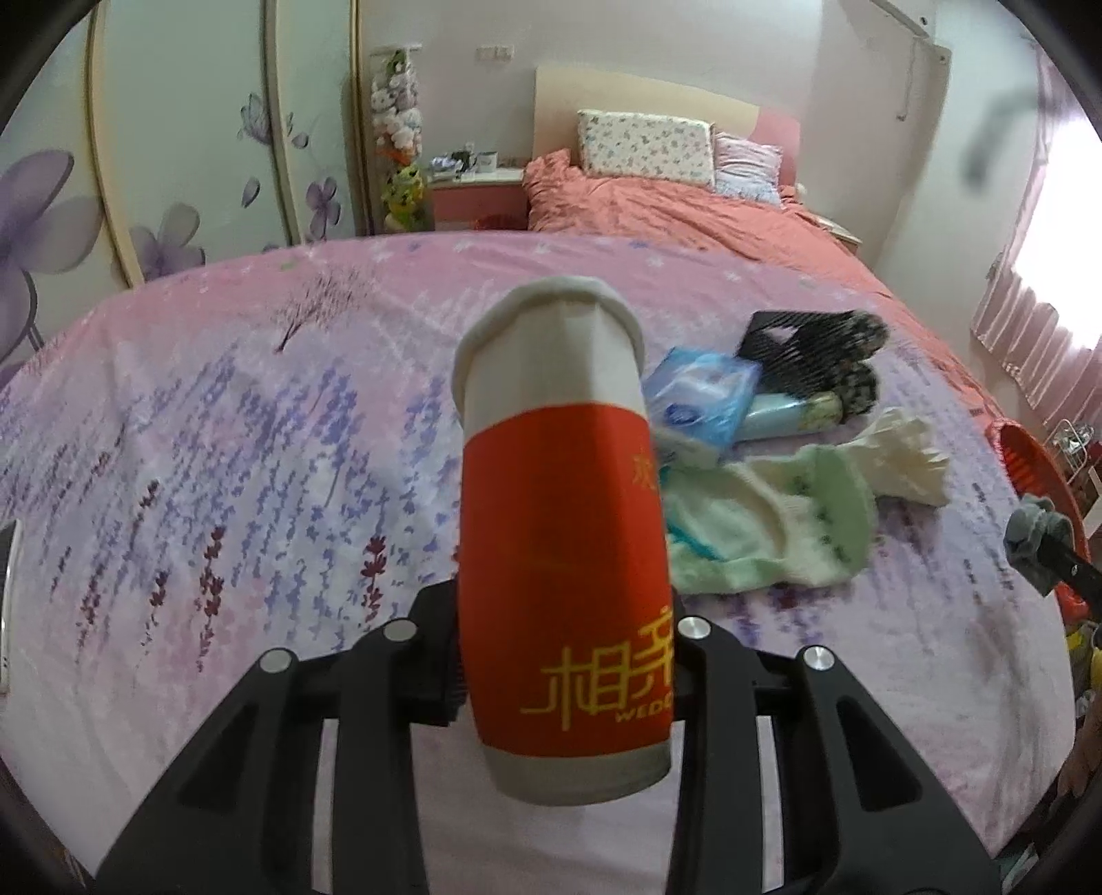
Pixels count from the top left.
The paper cup at pixel (x=564, y=576) has a depth from the camera of 6.6 cm.
Edge to edge, the paper cup at pixel (x=564, y=576) spans 3.8 cm.
